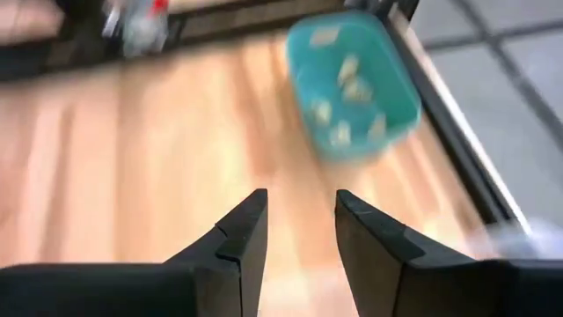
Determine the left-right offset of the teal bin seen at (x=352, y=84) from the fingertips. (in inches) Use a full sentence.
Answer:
Laterally, the teal bin seen at (x=352, y=84) lies away from the gripper tips by 3.0 in right.
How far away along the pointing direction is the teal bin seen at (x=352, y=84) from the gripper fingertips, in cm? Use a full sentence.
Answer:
In the pointing direction, the distance still to close between the jaws and the teal bin seen at (x=352, y=84) is 24.8 cm.
